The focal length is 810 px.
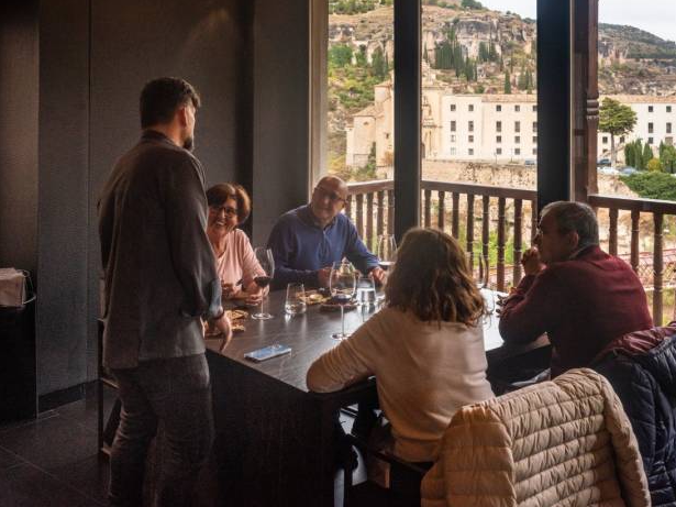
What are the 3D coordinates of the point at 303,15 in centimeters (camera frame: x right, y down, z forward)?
(-21, -143, 489)

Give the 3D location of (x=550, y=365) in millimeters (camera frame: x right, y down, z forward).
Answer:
(754, 399, 2910)

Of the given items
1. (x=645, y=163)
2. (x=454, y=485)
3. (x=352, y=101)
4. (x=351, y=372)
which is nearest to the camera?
(x=454, y=485)

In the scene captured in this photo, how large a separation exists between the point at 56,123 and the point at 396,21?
6.07 feet

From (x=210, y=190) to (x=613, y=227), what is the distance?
2.15 meters

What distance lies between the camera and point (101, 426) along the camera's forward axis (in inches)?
131

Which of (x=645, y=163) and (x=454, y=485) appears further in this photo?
(x=645, y=163)

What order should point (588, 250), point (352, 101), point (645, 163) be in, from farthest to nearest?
point (352, 101)
point (645, 163)
point (588, 250)

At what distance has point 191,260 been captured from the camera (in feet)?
7.44

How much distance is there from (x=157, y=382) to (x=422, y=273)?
819 mm

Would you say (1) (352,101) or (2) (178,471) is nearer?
(2) (178,471)

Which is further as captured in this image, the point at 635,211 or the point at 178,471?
the point at 635,211

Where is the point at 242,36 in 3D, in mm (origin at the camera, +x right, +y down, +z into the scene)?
(-563, -1275, 4781)

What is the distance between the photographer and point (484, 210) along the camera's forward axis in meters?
4.83

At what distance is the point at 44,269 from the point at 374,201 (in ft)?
7.02

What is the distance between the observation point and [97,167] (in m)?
4.15

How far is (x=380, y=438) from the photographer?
93.9 inches

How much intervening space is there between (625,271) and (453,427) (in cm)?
117

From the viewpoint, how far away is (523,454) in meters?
1.73

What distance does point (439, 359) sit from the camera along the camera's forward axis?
2.12m

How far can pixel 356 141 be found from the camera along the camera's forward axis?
15.7 ft

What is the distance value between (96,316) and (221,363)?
1821mm

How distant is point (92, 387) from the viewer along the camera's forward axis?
13.9 ft
